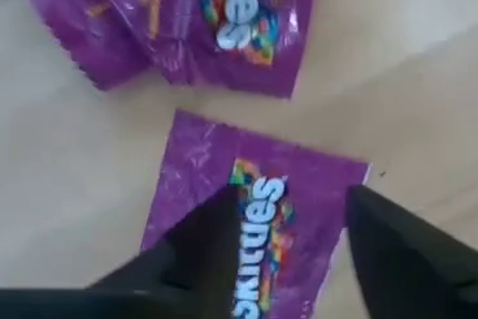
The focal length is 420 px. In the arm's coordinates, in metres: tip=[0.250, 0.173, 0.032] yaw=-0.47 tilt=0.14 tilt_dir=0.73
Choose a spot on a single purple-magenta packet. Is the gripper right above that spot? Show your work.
Single purple-magenta packet: pixel (257, 219)
Where the gripper would land: (285, 164)
Error right in the image ~ -0.009 m
Error up in the image ~ -0.019 m
Image right, in the arm's axes = (cos(yaw), sin(yaw)) = (cos(-0.47), sin(-0.47)) = (0.892, -0.453)
Image up, in the arm's axes = (-sin(yaw), cos(yaw)) = (0.453, 0.892)
Move = error right * image right + error up * image up = -0.009 * (0.892, -0.453) + (-0.019) * (0.453, 0.892) = (-0.017, -0.013) m
Target = tip + move = (0.250, 0.173) + (-0.017, -0.013) = (0.233, 0.160) m
Length of the move = sqrt((-0.017)**2 + (-0.013)**2) = 0.021 m
Lined up (within 0.02 m)? 0.021 >= 0.02, so no
